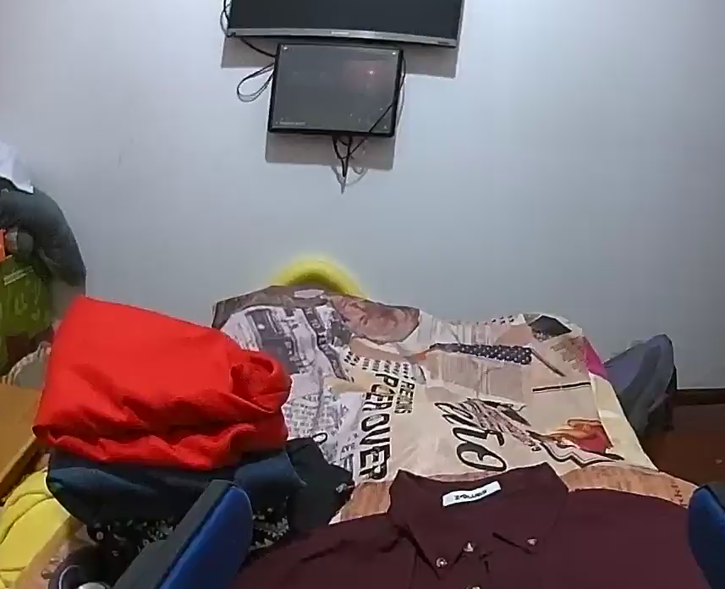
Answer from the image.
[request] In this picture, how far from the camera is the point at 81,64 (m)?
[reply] 1.51 meters
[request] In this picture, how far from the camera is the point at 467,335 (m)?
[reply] 0.98 meters
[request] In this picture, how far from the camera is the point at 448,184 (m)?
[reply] 1.66 meters
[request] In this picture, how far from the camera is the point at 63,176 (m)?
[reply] 1.60 meters
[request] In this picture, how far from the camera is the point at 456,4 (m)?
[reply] 1.44 meters
